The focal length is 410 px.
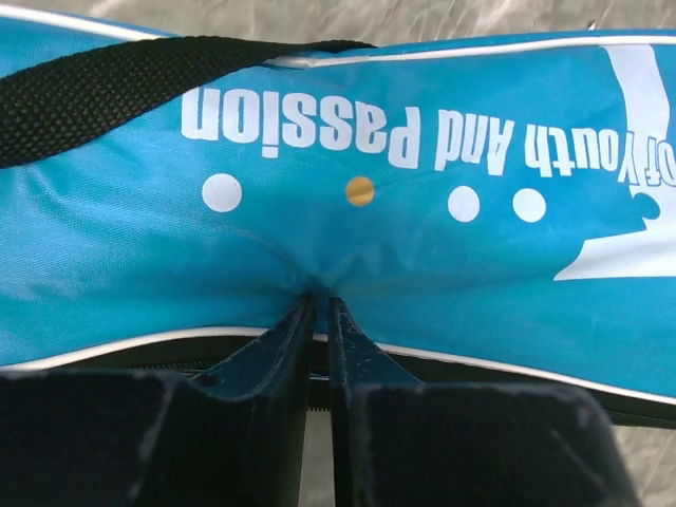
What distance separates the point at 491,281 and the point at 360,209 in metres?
0.061

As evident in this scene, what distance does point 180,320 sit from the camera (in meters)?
0.138

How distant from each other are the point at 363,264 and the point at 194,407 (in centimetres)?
11.2

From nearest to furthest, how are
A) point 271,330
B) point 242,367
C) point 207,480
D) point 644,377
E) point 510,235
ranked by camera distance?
point 207,480 → point 242,367 → point 271,330 → point 510,235 → point 644,377

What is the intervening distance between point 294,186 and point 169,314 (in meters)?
0.060

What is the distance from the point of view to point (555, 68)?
0.164 meters

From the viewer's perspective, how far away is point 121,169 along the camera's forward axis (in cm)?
13.2

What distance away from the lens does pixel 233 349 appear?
142 millimetres

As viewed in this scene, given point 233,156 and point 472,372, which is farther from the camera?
point 472,372

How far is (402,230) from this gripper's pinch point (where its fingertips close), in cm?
4.1

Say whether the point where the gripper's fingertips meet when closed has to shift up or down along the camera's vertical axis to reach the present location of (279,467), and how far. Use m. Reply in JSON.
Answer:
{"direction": "down", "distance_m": 0.027}

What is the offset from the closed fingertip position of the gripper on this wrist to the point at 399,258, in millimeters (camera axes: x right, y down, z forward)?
(29, -17, 2)

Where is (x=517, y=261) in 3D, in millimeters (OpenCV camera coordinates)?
(71, 2, 161)

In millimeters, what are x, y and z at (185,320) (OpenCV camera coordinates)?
(-51, 22, 139)

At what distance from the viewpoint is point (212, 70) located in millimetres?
136

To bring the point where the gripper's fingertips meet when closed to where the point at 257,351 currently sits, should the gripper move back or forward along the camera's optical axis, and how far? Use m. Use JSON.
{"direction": "back", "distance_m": 0.056}

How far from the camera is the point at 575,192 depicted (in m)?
0.166

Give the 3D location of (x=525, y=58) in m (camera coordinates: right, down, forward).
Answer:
(0.075, -0.078, 0.162)

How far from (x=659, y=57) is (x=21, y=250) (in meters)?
0.250

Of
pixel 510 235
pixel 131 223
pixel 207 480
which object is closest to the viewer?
pixel 207 480

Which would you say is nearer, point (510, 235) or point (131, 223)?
point (131, 223)

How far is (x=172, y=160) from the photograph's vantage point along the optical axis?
13.5cm

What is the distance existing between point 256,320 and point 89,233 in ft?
0.197

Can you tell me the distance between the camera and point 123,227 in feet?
0.428

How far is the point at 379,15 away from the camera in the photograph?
0.514 ft

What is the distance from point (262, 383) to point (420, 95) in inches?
4.82

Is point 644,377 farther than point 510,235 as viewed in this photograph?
Yes
